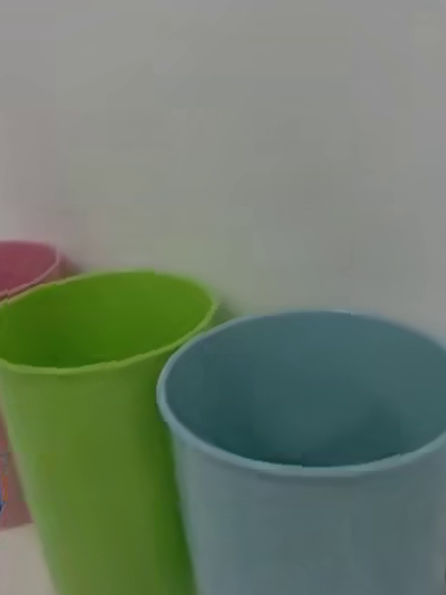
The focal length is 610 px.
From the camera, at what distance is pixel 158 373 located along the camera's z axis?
356 mm

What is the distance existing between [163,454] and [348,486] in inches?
6.38

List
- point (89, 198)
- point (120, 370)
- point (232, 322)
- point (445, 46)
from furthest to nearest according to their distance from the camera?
1. point (89, 198)
2. point (232, 322)
3. point (120, 370)
4. point (445, 46)

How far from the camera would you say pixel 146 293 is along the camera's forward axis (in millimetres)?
479

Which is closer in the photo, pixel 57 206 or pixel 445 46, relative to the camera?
pixel 445 46

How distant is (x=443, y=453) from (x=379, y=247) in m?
0.146

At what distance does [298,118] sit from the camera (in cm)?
37.0

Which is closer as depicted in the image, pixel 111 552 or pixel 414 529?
pixel 414 529

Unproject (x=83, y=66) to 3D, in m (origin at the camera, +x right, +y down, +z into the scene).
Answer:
(-0.107, -0.176, 0.462)

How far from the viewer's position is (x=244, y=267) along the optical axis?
437 millimetres

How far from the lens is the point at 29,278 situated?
1.876 feet

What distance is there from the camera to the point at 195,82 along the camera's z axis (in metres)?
0.405

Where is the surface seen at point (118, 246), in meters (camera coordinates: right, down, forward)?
(-0.088, -0.043, 0.512)

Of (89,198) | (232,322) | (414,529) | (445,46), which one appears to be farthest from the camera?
(89,198)

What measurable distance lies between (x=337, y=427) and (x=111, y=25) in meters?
0.324

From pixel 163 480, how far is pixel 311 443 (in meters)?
0.105

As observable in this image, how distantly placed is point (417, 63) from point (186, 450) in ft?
0.759

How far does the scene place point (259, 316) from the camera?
38.8cm

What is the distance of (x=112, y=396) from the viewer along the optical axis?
0.352 m

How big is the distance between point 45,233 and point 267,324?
0.278 metres

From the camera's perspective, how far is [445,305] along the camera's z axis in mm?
355

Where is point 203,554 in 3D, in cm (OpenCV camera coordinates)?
(-1.1, 13.7, 31.7)

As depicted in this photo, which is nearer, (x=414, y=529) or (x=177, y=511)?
(x=414, y=529)
